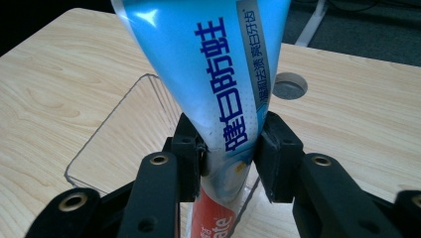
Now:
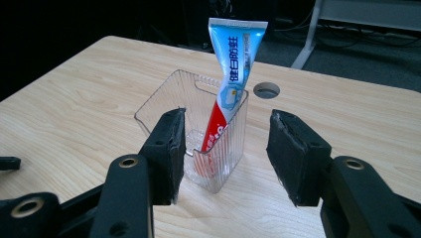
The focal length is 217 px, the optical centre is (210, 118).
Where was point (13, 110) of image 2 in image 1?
out of view
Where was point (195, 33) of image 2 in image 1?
out of view
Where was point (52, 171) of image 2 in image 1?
out of view
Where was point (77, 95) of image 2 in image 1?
[28, 96]
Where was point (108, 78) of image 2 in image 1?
[70, 70]
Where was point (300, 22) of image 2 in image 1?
out of view
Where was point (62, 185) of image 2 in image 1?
out of view
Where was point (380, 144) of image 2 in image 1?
out of view
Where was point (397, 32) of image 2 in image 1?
out of view
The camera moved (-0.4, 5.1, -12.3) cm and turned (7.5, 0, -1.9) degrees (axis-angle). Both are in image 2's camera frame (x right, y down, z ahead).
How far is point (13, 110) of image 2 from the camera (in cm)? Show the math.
In image 1: out of view, so can't triangulate
Depth ≈ 47.2 cm
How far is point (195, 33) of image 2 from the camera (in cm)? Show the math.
In image 1: out of view, so can't triangulate
Depth ≈ 180.1 cm
